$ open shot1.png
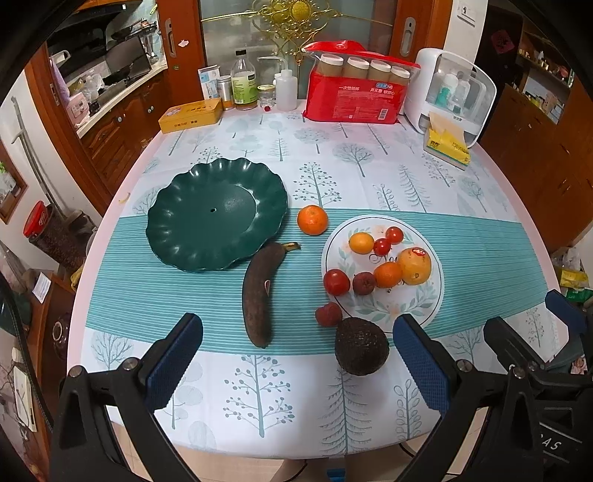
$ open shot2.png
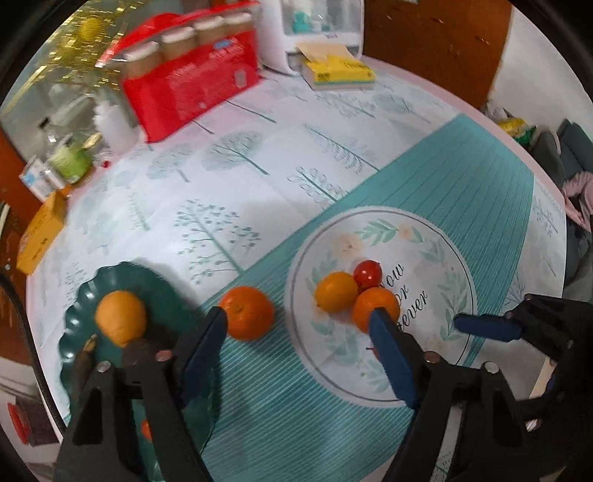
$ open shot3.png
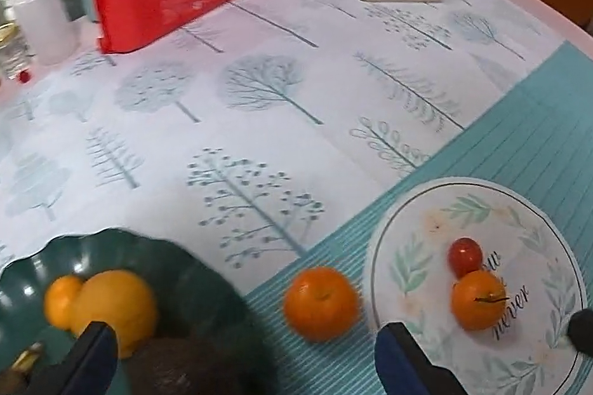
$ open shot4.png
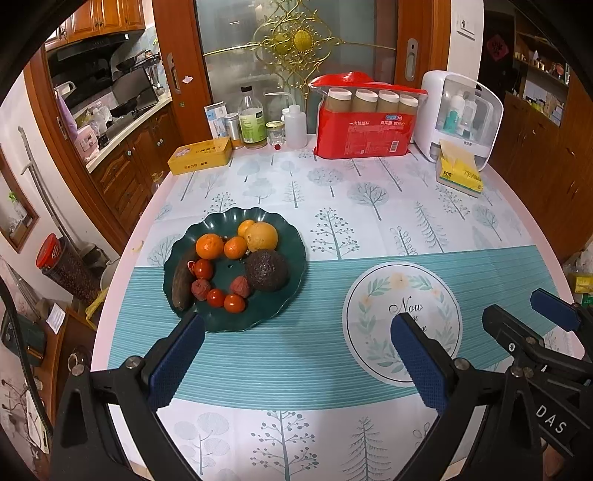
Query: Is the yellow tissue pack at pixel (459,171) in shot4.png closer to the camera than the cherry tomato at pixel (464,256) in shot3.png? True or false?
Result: false
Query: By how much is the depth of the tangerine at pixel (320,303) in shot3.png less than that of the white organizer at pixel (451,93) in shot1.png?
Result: 0.230 m
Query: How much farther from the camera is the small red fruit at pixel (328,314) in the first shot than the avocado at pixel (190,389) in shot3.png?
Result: 0.077 m
